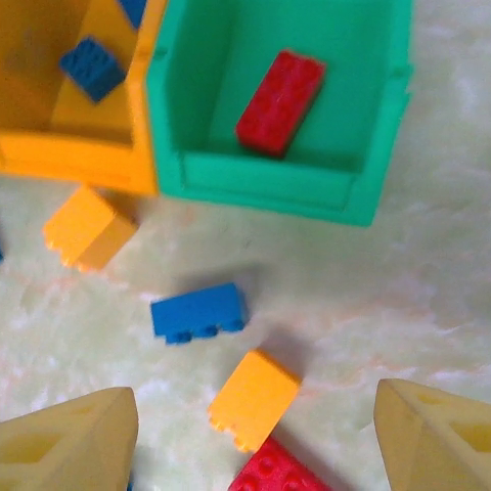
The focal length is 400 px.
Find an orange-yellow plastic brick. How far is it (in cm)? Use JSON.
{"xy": [261, 389], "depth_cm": 19.8}
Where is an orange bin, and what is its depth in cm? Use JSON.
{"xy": [32, 123], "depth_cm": 27.2}
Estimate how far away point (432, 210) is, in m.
0.24
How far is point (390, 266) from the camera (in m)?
0.23
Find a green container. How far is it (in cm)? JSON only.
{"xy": [218, 46], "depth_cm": 25.7}
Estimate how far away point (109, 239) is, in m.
0.24
